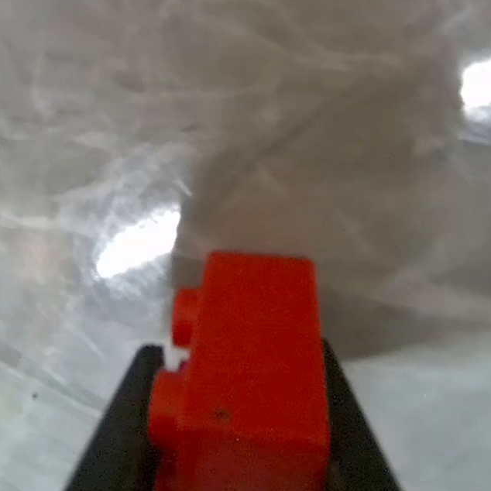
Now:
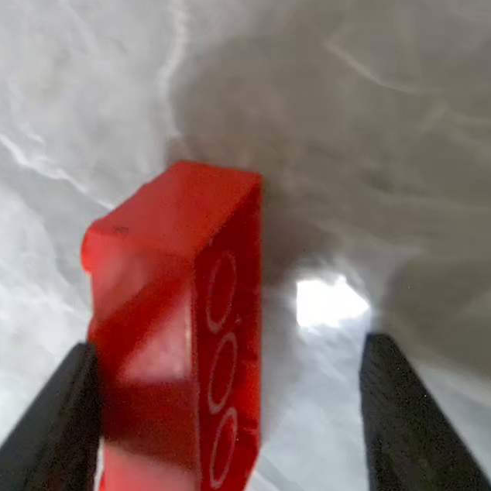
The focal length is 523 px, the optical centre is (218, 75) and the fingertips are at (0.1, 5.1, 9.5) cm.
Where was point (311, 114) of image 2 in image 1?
[45, 17]
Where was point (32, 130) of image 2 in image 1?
out of view
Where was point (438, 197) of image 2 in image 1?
[190, 87]
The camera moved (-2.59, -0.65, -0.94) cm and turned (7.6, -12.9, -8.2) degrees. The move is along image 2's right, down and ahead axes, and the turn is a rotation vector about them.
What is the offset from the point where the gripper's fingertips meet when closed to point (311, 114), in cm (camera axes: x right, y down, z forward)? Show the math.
Same point in image 1: (45, 17)
Lens distortion: small
Without the rotation = (45, 17) rotated by (-7.6, 12.9, 8.2) degrees = (174, 73)
Parallax in x = 174 - 311 = -137 px
Pixels from centre = 174 - 218 = -44 px
Depth = (focal length * move right - pixels from centre * move ahead) / parallax = (523 * (-2.59) - (-44) * (-0.94)) / (-137) = (-1354.57 - 41.36) / (-137) = -1395.93 / (-137) = 10.2 cm
Right of the camera = (x - centre x) * depth / focal length = (311 - 218) * 10.2 / 523 = 1.8 cm
Down from the camera = (y - centre y) * depth / focal length = (114 - 75) * 10.2 / 523 = 0.8 cm
From the fingertips = (right, down, depth) - fingertips = (1.8, 0.8, 10.2) - (0.1, 5.1, 9.5) = (1.7, -4.3, 0.7) cm
Between the fingers? no
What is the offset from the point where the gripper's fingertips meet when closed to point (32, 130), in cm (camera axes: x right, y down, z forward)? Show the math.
Same point in image 1: out of view, so can't triangulate
Depth by eye ≈ 13.1 cm
Right of the camera = (x - centre x) * depth / focal length = (32 - 218) * 13.1 / 523 = -4.7 cm
Down from the camera = (y - centre y) * depth / focal length = (130 - 75) * 13.1 / 523 = 1.4 cm
From the fingertips = (right, down, depth) - fingertips = (-4.7, 1.4, 13.1) - (0.1, 5.1, 9.5) = (-4.8, -3.7, 3.6) cm
Between the fingers? no
